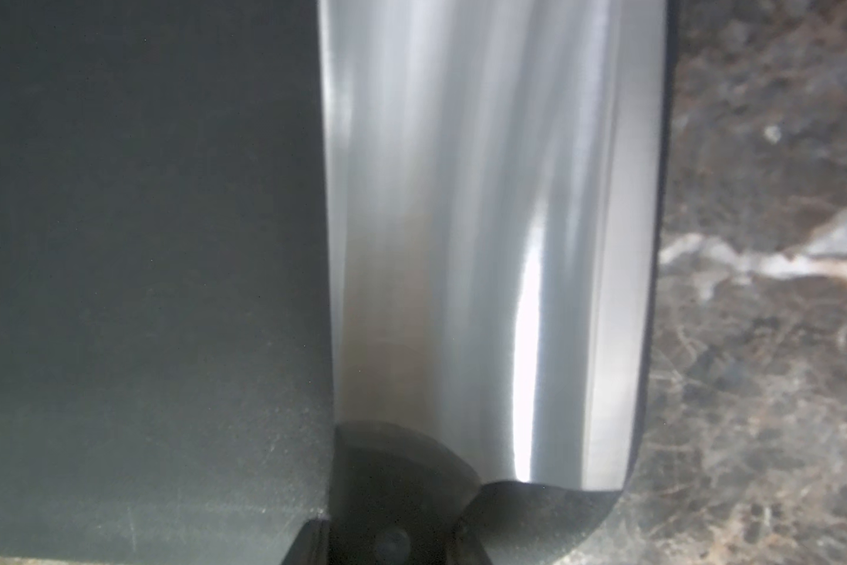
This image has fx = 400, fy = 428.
Question: Align with the cutting board at <67, 256>: left or right?
Answer: left

Question: In the end effector frame, what up/down move lines me up with the cutting board at <67, 256>?
Answer: up by 5.7 cm

Question: Along the gripper's pointing direction, how far is the fingertip plane from the cutting board at <67, 256>?
Answer: 2.3 cm

